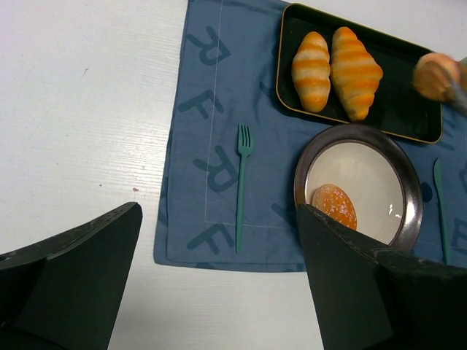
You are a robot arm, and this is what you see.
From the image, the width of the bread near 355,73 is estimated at 2.7 in.
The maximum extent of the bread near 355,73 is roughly 5.3 in.
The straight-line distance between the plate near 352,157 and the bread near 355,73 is 5.0 in.
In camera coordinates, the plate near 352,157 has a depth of 17.3 in.
